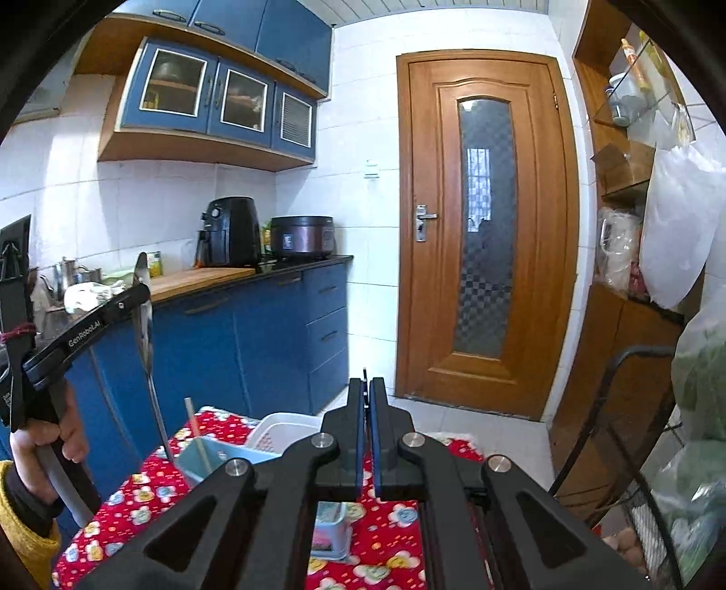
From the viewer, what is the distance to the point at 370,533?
28.9 centimetres

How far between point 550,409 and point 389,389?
938 millimetres

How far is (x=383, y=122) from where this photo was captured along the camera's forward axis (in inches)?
46.56

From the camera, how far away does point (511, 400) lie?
1284 mm

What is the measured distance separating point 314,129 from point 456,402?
1724mm

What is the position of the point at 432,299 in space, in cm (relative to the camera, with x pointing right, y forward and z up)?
(33.8, 134.2, 7.7)

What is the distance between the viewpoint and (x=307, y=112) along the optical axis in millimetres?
1208

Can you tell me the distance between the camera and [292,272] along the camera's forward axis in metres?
1.060

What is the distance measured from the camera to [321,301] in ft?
4.262

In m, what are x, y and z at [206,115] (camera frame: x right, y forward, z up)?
(-0.587, 0.710, 0.746)

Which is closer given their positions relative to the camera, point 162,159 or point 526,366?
point 162,159

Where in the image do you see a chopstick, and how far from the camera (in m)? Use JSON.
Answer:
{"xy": [195, 430], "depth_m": 0.275}

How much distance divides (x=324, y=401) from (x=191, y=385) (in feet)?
2.788

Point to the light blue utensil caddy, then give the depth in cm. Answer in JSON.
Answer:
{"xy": [204, 459], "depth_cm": 27.5}

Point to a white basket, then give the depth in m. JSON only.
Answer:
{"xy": [282, 429], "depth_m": 0.417}

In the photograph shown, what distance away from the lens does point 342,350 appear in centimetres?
156.2

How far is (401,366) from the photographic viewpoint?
151.0cm

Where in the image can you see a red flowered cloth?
(135, 494)

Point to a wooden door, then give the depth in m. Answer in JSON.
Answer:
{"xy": [485, 236], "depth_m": 1.160}

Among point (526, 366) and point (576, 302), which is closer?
point (576, 302)

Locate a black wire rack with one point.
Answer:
(635, 454)

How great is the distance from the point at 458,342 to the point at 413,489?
1.369 metres
